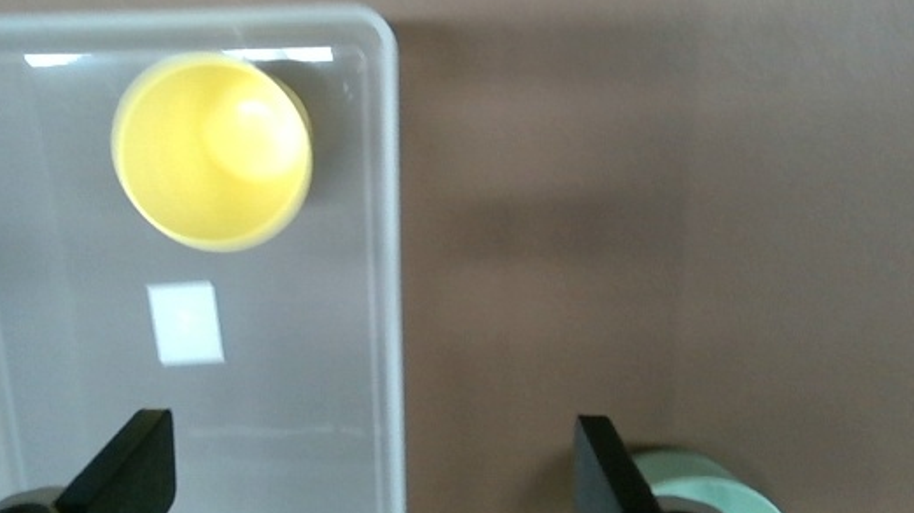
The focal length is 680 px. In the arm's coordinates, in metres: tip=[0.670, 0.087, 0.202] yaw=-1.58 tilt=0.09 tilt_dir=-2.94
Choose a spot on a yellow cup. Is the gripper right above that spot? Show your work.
Yellow cup: pixel (212, 146)
Where the gripper would land: (389, 276)
Gap right in the picture ≈ -0.091 m
Gap up in the picture ≈ 0.056 m
Picture right, in the arm's axes = (cos(yaw), sin(yaw)) = (cos(-1.58), sin(-1.58)) = (-0.009, -1.000)
Picture up, in the arm's axes = (-sin(yaw), cos(yaw)) = (1.000, -0.009)
Move = gap right × picture right + gap up × picture up = -0.091 × (-0.009, -1.000) + 0.056 × (1.000, -0.009) = (0.057, 0.090) m
Target = tip + move = (0.670, 0.087) + (0.057, 0.090) = (0.727, 0.177) m
Length of the move = √(0.057² + 0.090²) = 0.107 m
Lined up (within 0.02 m)? 0.107 ≥ 0.02, so no
